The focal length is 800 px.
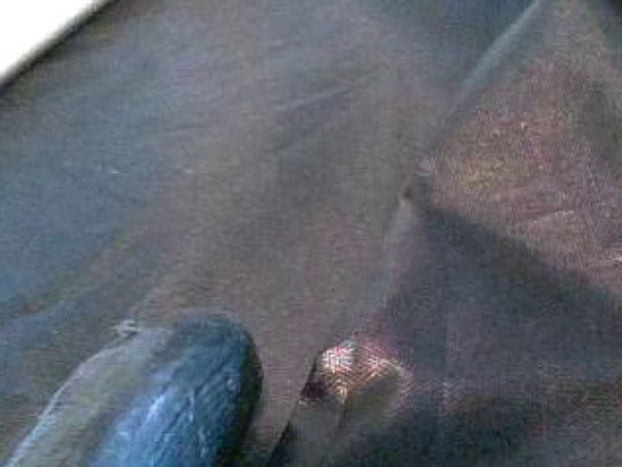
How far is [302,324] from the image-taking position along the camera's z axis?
4.57 inches

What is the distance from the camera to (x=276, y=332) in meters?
0.116

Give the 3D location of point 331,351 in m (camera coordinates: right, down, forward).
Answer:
(0.003, 0.016, 0.108)

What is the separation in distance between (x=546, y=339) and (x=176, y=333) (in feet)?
0.158

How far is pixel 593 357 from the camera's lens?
0.325 ft

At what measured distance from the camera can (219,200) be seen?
5.61 inches

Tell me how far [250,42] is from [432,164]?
76 mm

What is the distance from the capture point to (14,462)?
0.224ft

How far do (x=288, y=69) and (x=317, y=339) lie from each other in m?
0.079

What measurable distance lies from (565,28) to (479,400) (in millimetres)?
68

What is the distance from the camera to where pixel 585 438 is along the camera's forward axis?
9.2cm

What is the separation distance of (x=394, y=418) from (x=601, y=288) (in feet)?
0.112

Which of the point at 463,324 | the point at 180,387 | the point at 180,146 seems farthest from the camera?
the point at 180,146

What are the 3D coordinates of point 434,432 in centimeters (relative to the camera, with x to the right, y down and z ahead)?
(1.5, 2.5, 9.6)

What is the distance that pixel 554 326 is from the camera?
103mm

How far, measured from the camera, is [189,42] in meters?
0.193

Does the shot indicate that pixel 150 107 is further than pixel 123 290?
Yes

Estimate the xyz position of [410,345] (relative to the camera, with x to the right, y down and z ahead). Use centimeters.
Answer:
(1.3, 1.5, 10.5)

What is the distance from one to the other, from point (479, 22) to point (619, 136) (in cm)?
3.9

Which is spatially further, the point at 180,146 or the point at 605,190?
the point at 180,146

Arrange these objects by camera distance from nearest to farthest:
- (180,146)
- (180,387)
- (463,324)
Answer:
1. (180,387)
2. (463,324)
3. (180,146)

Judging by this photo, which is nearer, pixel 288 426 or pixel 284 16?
pixel 288 426

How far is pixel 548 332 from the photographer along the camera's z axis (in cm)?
10.3
